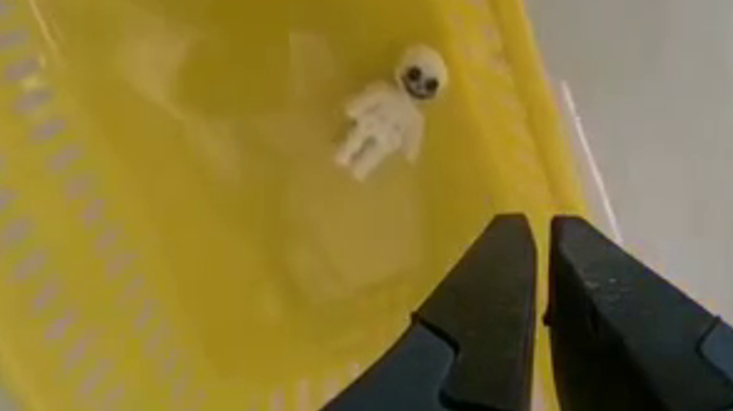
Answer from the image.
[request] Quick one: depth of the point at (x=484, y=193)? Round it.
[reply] 20 cm
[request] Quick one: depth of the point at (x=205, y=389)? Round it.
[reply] 21 cm
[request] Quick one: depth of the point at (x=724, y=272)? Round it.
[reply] 22 cm
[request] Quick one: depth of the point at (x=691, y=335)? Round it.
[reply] 7 cm
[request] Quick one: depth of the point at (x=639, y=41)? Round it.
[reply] 19 cm
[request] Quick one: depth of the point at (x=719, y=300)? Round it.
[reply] 22 cm
